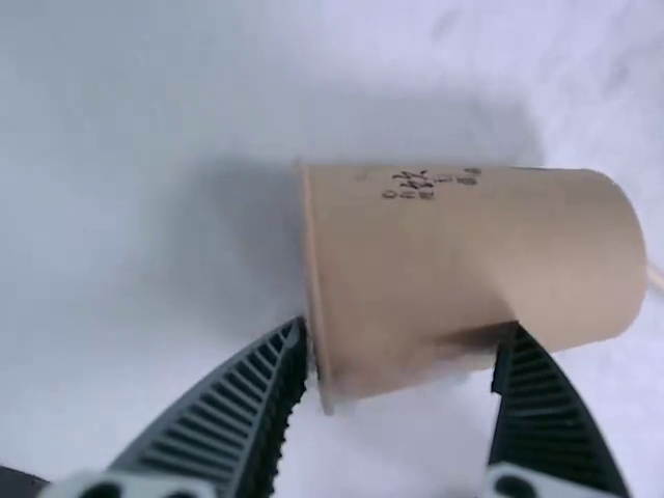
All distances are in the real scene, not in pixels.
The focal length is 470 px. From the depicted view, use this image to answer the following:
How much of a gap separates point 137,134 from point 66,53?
0.096ft

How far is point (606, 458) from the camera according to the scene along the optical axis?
0.08 metres

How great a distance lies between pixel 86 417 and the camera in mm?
203

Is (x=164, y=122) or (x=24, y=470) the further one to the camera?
(x=24, y=470)

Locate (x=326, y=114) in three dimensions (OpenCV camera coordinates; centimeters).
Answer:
(0.1, -4.1, 15.0)

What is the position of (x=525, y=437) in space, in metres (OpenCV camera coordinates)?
(0.037, 0.035, 0.087)

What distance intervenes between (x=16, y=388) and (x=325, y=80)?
0.17 metres

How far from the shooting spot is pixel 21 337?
7.24 inches

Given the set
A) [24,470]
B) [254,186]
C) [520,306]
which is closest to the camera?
[520,306]

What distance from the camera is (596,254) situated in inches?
5.11

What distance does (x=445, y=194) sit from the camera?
12.9 centimetres

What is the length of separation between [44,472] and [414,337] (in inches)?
7.83

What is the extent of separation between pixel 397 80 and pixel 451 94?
0.02m

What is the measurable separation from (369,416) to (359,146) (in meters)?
0.12

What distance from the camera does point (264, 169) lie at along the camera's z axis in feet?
0.52

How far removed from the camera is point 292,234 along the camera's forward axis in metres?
0.17

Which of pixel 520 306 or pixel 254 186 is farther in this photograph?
pixel 254 186

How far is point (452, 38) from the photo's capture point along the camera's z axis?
0.461 feet

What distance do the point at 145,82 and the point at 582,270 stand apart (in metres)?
0.14

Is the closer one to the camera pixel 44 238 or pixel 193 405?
pixel 193 405

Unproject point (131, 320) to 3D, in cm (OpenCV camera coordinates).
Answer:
(-7.3, 2.9, 18.2)

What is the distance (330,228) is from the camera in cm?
11.9

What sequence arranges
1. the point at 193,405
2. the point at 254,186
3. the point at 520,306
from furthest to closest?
the point at 254,186 > the point at 520,306 > the point at 193,405
